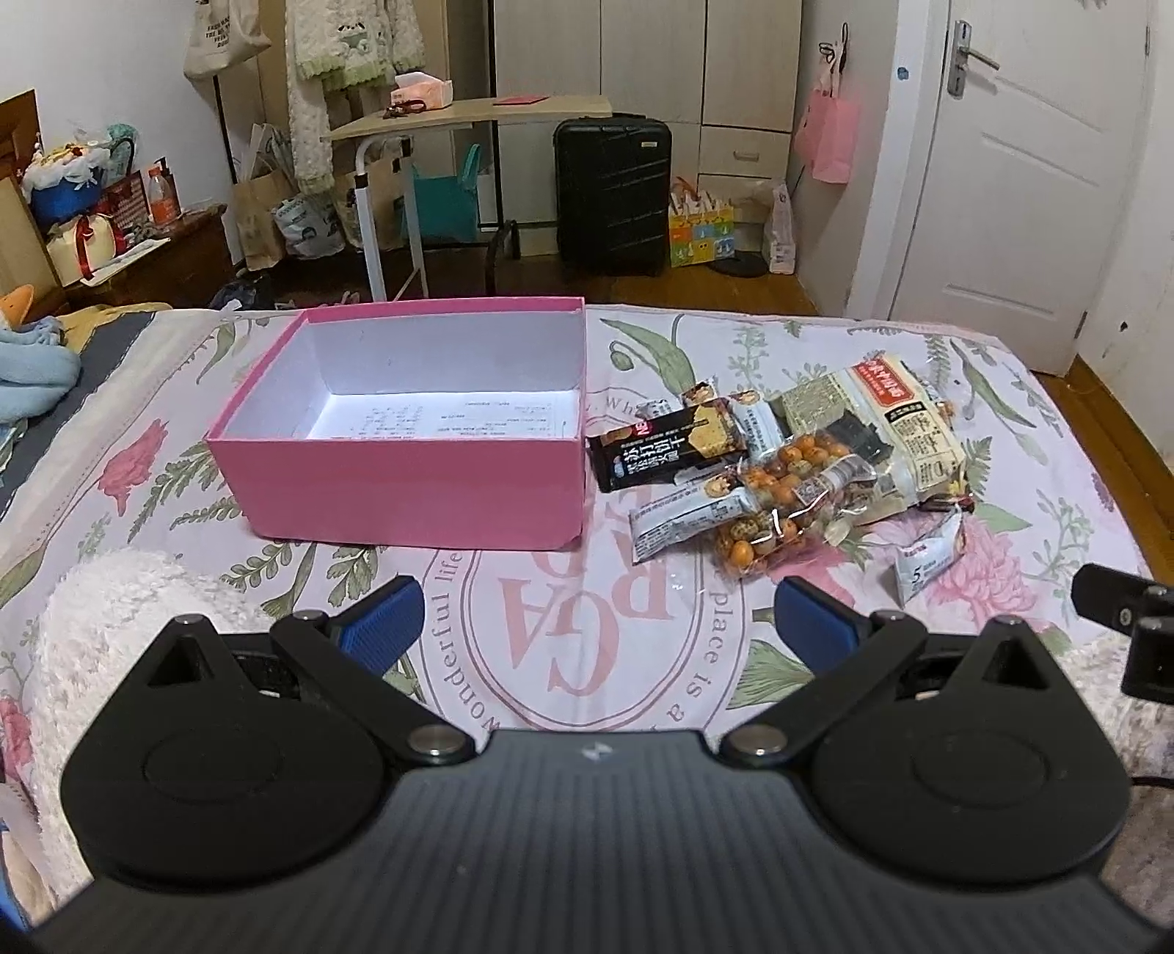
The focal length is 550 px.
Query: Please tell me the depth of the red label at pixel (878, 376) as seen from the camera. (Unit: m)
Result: approx. 0.471 metres
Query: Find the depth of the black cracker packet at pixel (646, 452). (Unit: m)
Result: approx. 0.461 metres
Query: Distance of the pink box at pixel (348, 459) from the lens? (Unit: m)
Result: approx. 0.351 metres
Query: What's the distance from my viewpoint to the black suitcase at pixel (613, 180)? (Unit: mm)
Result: approx. 1565 millimetres
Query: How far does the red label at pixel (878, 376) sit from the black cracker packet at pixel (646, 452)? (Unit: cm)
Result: approx. 24.0 centimetres
